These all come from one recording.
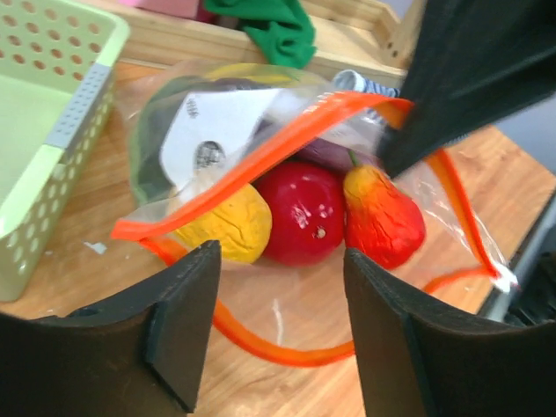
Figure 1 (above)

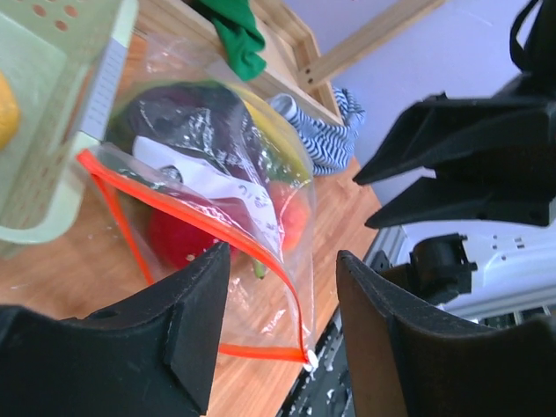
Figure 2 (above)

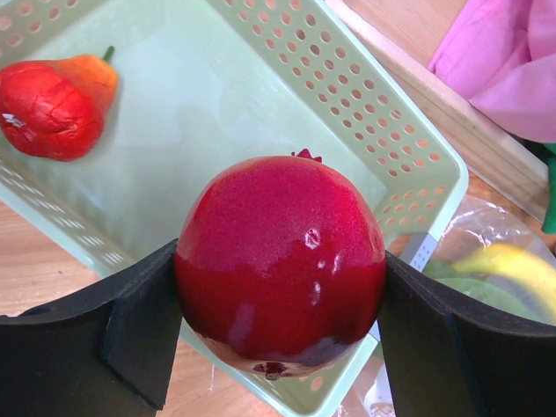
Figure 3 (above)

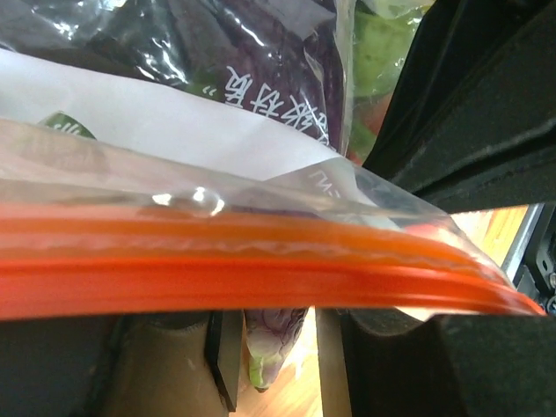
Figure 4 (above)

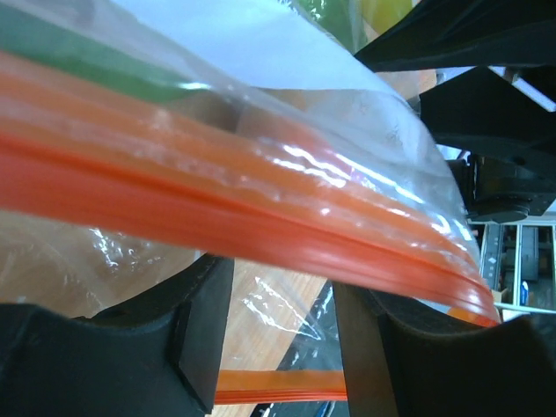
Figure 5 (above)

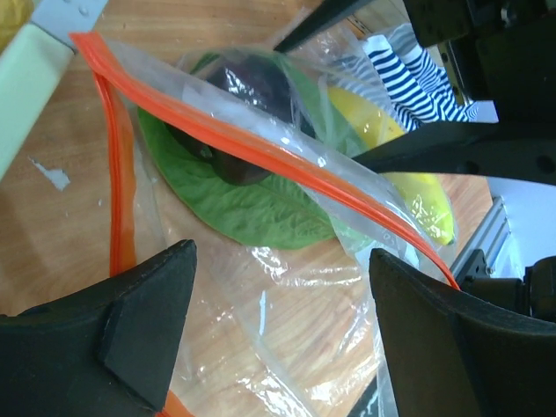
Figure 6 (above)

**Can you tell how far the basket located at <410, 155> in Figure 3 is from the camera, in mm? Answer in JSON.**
{"answer_mm": 272}

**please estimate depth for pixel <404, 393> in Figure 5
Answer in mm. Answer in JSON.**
{"answer_mm": 64}

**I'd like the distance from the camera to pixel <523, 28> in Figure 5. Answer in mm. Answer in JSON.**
{"answer_mm": 121}

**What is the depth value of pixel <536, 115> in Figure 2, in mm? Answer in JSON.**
{"answer_mm": 191}

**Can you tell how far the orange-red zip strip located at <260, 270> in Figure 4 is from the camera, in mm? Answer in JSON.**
{"answer_mm": 57}

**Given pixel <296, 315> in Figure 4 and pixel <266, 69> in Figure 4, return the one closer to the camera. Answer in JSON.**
{"answer": "pixel <266, 69> in Figure 4"}

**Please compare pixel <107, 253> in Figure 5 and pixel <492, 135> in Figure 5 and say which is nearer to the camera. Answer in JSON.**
{"answer": "pixel <107, 253> in Figure 5"}

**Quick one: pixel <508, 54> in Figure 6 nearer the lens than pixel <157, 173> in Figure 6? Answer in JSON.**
{"answer": true}

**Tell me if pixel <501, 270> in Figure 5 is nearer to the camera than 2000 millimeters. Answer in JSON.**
{"answer": false}

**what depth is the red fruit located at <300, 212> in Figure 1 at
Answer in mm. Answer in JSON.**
{"answer_mm": 219}

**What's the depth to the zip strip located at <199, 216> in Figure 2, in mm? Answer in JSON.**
{"answer_mm": 177}

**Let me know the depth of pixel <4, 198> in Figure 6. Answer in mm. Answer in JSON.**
{"answer_mm": 137}

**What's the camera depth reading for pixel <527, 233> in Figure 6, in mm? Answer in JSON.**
{"answer_mm": 648}

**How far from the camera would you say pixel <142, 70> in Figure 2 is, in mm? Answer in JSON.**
{"answer_mm": 302}

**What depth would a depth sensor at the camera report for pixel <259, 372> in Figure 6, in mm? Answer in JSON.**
{"answer_mm": 209}

